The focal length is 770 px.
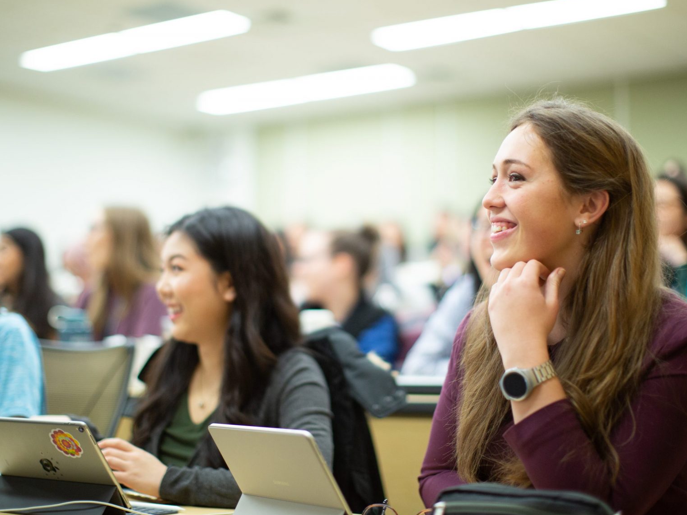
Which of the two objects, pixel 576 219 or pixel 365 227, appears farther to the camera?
pixel 365 227

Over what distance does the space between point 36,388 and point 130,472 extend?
66 cm

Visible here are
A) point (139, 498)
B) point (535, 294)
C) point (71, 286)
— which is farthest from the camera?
point (71, 286)

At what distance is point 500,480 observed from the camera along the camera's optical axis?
1.34m

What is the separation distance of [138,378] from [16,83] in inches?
273

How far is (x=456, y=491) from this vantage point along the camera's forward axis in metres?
1.09

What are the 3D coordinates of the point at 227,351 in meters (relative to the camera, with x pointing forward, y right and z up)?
(2.02, -0.31, -0.25)

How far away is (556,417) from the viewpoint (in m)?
1.17

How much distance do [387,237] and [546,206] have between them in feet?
22.8

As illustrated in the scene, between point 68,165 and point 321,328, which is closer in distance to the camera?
point 321,328

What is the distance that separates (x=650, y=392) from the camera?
3.92 feet

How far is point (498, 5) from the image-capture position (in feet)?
18.4

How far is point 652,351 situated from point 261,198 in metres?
9.43

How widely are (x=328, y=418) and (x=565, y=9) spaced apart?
473 cm

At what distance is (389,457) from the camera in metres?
2.66

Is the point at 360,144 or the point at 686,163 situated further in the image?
the point at 360,144

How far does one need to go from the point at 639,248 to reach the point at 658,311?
0.38ft

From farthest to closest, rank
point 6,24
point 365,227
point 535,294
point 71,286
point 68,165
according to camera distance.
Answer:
point 68,165
point 71,286
point 6,24
point 365,227
point 535,294

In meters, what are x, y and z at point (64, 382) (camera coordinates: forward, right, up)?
(2.62, -0.96, -0.43)

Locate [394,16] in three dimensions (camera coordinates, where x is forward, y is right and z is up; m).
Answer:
(5.82, 0.39, 1.83)

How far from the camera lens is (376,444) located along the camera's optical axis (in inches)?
107

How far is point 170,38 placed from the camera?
252 inches

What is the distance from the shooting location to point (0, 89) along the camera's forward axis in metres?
8.34
